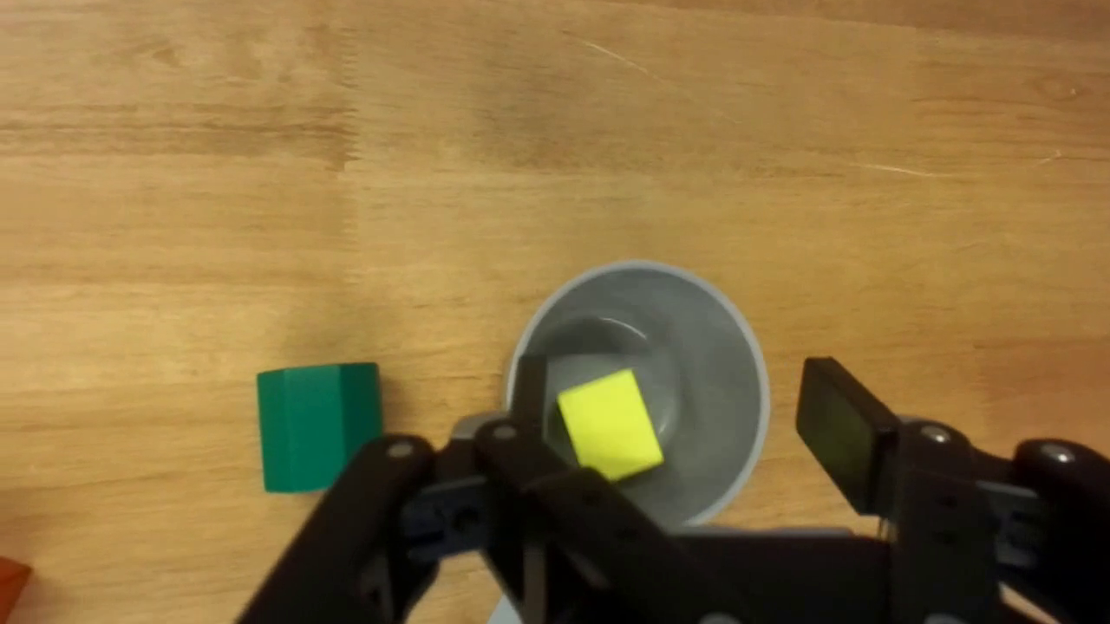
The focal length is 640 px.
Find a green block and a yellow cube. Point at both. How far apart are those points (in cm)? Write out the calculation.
Green block: pixel (317, 399), depth: about 19.6 cm
Yellow cube: pixel (603, 408), depth: about 21.5 cm
Difference across the image: about 8.9 cm
Depth difference = 21.5 - 19.6 = 1.9 cm
Straight-line distance = sqrt(difference across the image^2 + depth difference^2) = sqrt(8.9^2 + 1.9^2) = 9.1 cm
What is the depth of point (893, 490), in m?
0.10
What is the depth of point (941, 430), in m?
0.12
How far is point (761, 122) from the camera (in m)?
0.28
